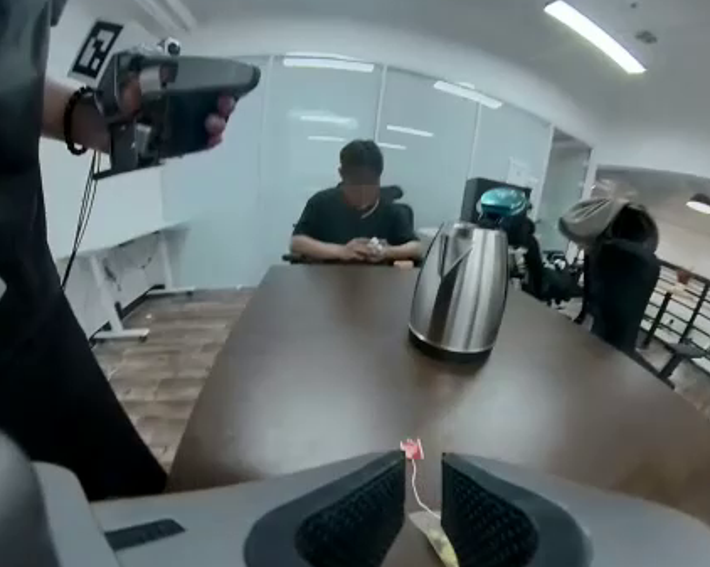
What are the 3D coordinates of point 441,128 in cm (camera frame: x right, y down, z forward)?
(83.2, -170.3, 250.8)

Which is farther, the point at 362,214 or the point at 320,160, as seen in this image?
the point at 320,160

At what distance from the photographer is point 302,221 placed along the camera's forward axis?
1217 mm

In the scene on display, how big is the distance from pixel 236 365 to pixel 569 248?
4.456 metres

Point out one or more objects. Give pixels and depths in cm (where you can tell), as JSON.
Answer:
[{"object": "tag", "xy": [409, 451]}, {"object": "bag", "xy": [438, 537], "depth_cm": 12.7}]

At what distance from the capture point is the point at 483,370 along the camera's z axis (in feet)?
1.089

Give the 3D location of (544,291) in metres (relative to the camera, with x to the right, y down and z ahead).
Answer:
(1.650, 0.017, 1.854)

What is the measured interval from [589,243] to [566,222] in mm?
144

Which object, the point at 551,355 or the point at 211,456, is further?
the point at 551,355

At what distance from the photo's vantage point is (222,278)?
2.826 meters

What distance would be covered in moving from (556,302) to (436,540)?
2533 millimetres

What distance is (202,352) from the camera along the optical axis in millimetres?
1767

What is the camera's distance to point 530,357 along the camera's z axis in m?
0.362

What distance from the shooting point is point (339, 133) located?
2480 millimetres

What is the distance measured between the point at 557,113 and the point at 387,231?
328.4 cm

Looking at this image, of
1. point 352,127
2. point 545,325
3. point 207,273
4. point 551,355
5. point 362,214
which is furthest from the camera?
point 207,273

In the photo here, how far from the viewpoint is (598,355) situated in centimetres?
35.5

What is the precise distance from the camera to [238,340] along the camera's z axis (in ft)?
1.352
